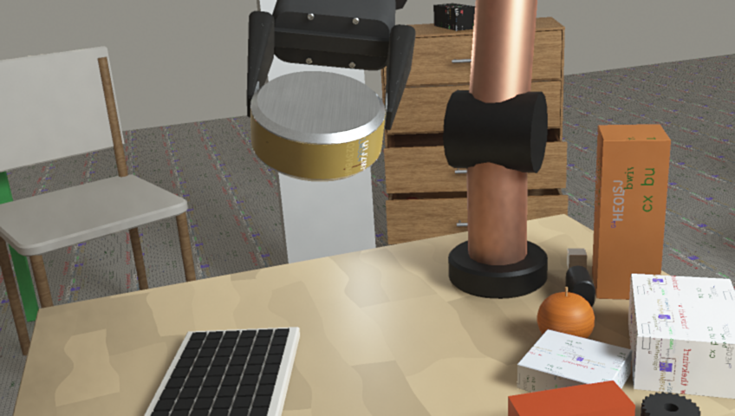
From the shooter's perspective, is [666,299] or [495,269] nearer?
[666,299]

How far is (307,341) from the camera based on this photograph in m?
0.847

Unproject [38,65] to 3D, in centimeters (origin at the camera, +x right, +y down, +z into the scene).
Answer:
(-90.8, -39.4, 205.7)

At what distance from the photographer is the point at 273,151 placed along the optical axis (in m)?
0.451

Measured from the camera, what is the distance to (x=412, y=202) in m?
2.339

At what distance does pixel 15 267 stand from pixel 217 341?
178.7 cm

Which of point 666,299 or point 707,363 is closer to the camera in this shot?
point 707,363

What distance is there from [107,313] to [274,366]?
0.296m

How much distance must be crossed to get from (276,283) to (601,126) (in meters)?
0.461

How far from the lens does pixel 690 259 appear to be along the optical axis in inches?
99.65

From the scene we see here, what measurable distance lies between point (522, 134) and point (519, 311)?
20.8 centimetres

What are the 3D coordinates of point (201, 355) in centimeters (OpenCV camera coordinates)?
(-17.8, 15.8, 79.8)

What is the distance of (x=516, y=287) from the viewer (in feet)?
2.970

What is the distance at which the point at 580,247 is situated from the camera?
1045 millimetres

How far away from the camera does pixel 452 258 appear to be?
3.124 feet

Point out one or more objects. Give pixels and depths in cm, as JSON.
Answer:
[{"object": "can", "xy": [316, 126], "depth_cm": 44.5}, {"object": "plug", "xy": [581, 283], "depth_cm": 86.0}, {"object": "box", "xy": [571, 363], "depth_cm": 71.7}]

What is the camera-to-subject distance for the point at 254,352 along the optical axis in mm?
797

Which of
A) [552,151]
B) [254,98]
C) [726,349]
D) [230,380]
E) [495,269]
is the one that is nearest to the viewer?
[254,98]
